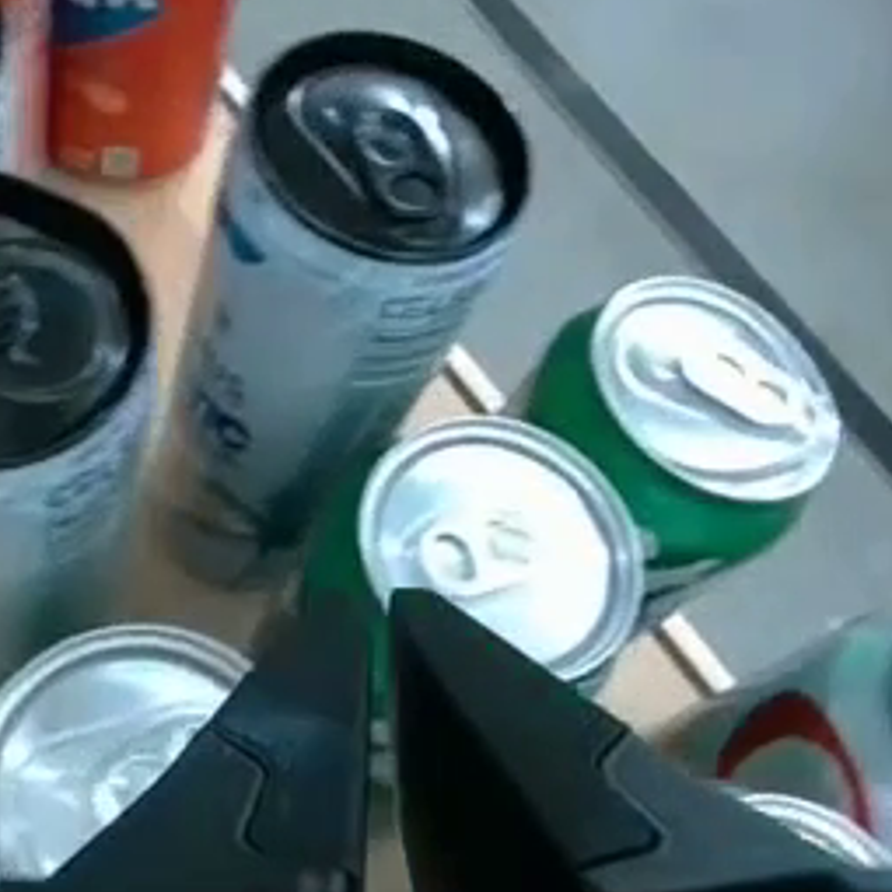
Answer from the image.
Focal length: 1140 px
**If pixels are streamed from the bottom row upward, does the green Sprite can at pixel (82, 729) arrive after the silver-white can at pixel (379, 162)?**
no

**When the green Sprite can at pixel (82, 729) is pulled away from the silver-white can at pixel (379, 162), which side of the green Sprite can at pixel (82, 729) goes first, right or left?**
left

